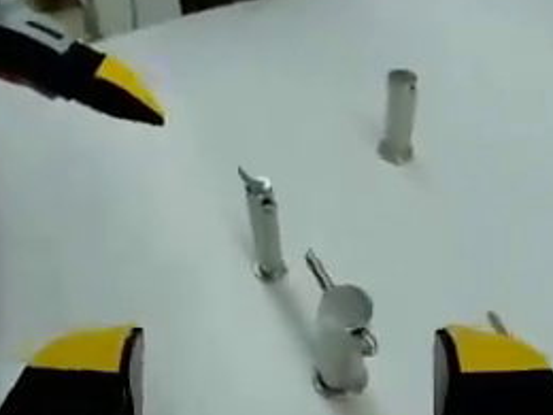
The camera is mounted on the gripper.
1. Based on this photo, what's the distance between the spot at pixel 386,58 and the spot at pixel 88,186? [centimetres] Just the number.
31.2
2. Please identify which of the spot at pixel 337,288 and the spot at pixel 386,58 is nearest the camera.
spot at pixel 337,288
3. Judging from the image, how far is the spot at pixel 337,288 from the spot at pixel 226,326? [centimetres] Just the number.
8.7
4. Which is at less depth: the spot at pixel 226,326 or the spot at pixel 337,188?
spot at pixel 226,326
5. Which of the two, the spot at pixel 349,386 or the spot at pixel 315,228, is further from the camera?
spot at pixel 315,228
6. Checking: how far is the spot at pixel 88,186 from my camera right now? [centimetres] Just the number.
31.5
